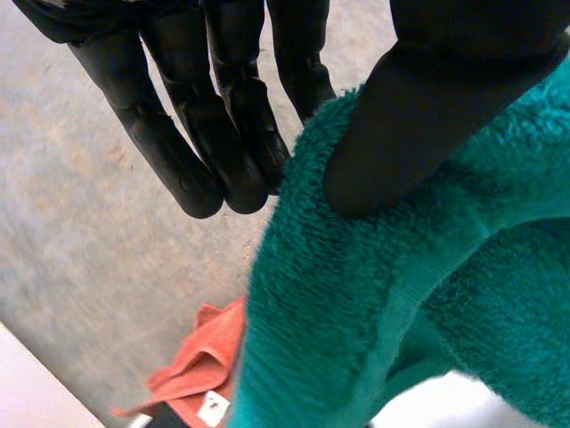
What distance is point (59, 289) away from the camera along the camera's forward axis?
61.6 centimetres

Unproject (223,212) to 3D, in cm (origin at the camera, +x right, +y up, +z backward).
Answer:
(-11.9, 0.8, -66.3)

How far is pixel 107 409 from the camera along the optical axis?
0.657m

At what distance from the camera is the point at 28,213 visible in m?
0.592

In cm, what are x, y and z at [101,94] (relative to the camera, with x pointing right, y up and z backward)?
(-31.9, 21.2, -59.9)

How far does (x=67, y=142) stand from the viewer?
1.946 feet

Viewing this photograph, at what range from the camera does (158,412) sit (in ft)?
1.607

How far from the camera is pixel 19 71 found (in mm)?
567

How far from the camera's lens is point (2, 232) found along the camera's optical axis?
58.6 centimetres

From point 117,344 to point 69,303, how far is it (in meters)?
0.114

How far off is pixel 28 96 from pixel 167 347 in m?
0.501

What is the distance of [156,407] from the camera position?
50.4 centimetres

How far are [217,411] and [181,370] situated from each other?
108 mm

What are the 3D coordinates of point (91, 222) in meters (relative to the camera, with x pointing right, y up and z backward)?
(-0.344, -0.010, -0.615)

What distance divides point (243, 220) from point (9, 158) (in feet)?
1.330

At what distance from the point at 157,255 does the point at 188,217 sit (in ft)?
0.298

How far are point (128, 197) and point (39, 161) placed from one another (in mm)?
152

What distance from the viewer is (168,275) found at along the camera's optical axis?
0.654 m
